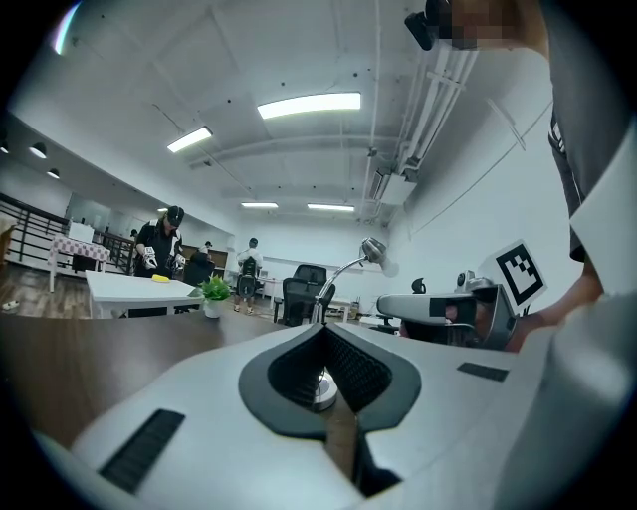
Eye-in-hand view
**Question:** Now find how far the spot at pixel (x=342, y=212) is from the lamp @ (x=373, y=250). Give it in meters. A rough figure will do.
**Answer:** ~4.5 metres

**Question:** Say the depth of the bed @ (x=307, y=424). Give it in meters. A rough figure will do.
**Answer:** I don't see the bed anywhere in the frame.

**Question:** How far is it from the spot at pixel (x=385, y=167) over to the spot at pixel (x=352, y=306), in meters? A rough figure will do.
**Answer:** They're about 3.7 metres apart.

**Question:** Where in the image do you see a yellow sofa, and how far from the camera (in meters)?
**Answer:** I can't see the yellow sofa here.

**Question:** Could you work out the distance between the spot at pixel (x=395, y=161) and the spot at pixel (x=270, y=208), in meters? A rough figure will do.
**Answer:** 4.1 metres

